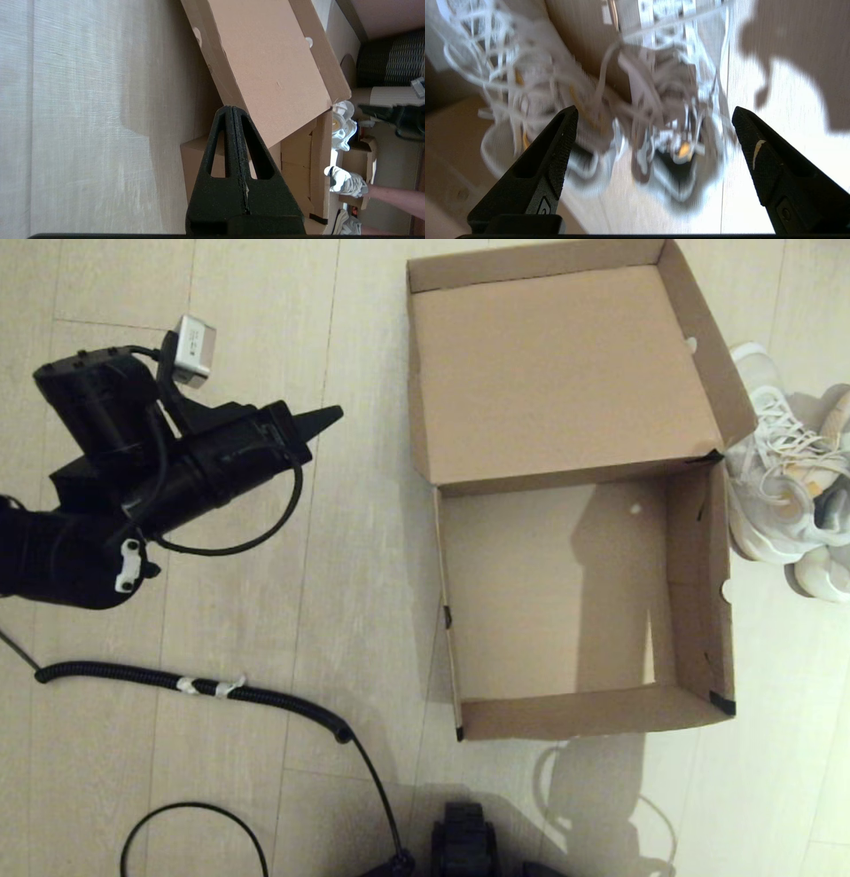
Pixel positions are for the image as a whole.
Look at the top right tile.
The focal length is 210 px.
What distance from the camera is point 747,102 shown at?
0.260 meters

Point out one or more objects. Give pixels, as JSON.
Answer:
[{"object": "shoes", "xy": [657, 133]}]

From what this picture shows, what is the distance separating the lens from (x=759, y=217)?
0.358 m

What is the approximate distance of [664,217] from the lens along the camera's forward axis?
415 millimetres

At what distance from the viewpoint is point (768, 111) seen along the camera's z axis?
262mm

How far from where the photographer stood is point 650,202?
39.7 cm

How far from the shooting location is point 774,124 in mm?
269

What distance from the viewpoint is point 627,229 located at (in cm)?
43.4
